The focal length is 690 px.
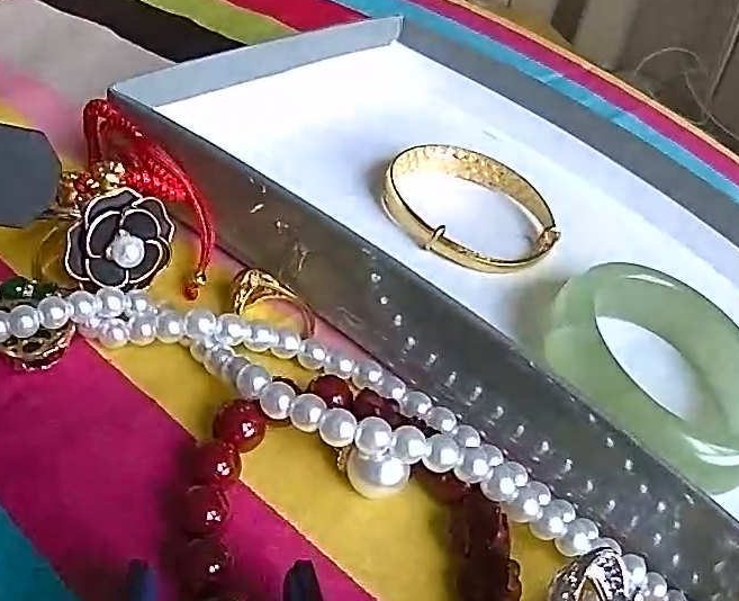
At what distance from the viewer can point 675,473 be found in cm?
13.4

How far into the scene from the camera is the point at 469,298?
20.5 cm

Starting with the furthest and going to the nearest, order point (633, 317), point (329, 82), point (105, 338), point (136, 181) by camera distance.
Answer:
point (329, 82), point (633, 317), point (136, 181), point (105, 338)

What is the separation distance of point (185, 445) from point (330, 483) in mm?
33

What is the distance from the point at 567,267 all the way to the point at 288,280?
0.102m

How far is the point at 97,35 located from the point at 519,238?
22.5 cm

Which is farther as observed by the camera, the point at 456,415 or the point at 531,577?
the point at 456,415

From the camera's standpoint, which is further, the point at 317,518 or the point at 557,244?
the point at 557,244

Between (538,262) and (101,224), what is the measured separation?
0.135 meters

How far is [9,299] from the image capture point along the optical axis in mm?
154

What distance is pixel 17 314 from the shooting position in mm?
147

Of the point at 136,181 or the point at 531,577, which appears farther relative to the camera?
the point at 136,181

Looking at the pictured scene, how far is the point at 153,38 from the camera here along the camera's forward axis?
31.6 centimetres

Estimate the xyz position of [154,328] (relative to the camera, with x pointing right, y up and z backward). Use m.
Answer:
(-0.052, -0.006, -0.163)

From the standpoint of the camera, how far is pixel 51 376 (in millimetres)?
150

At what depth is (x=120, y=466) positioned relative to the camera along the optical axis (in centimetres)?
13.7

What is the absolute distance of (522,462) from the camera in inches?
6.29

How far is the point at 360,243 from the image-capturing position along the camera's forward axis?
0.162 m

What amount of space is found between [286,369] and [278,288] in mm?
25

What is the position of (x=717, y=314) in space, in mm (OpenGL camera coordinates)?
(112, 0, -202)

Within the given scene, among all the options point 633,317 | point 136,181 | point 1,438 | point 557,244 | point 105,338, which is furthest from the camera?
point 557,244

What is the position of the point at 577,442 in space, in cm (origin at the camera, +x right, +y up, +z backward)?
(4.7, -3.0, -14.8)

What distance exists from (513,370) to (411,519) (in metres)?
0.039
